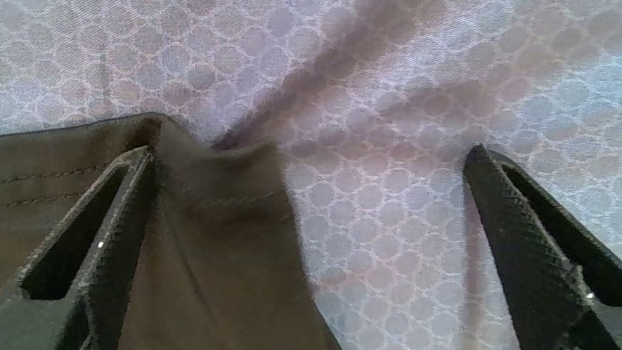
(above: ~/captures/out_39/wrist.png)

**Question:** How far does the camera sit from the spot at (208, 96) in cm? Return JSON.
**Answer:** {"result_cm": 11.2}

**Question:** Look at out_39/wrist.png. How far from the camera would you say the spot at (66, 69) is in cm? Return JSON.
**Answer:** {"result_cm": 11.0}

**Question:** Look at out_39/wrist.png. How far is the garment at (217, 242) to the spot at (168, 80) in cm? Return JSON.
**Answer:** {"result_cm": 4.3}

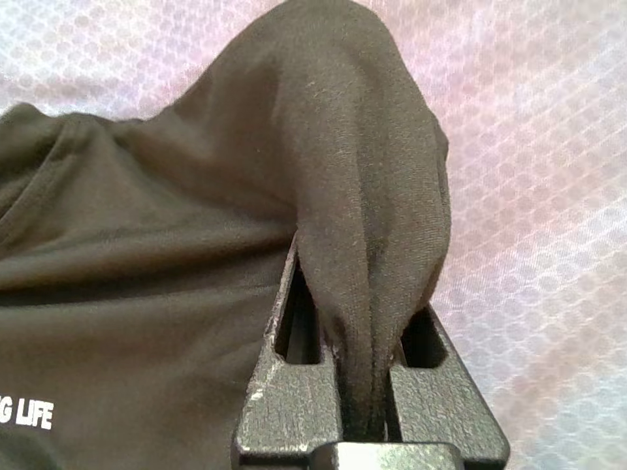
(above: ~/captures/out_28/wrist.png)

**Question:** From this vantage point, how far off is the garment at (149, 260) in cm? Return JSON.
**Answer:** {"result_cm": 15.3}

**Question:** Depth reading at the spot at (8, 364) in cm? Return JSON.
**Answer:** {"result_cm": 15.6}

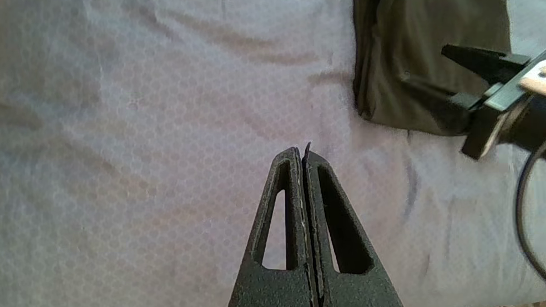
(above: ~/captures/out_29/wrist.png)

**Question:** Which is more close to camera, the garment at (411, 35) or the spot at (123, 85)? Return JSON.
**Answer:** {"result": "spot at (123, 85)"}

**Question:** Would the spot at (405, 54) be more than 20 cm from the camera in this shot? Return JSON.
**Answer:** {"result": true}

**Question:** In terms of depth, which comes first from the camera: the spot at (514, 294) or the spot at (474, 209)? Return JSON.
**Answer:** {"result": "spot at (474, 209)"}

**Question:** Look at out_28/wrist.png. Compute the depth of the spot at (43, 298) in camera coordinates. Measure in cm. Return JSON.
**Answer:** {"result_cm": 15.9}

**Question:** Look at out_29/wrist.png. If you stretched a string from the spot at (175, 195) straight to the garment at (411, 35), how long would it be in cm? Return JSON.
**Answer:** {"result_cm": 29.0}

